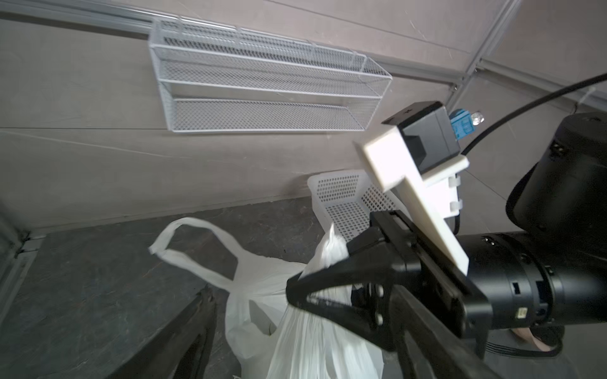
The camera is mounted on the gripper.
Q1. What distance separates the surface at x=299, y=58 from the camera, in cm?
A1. 45.8

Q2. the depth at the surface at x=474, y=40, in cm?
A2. 64.8

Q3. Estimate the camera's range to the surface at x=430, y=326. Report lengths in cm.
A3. 6.4

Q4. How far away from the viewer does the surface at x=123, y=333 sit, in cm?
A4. 37.7

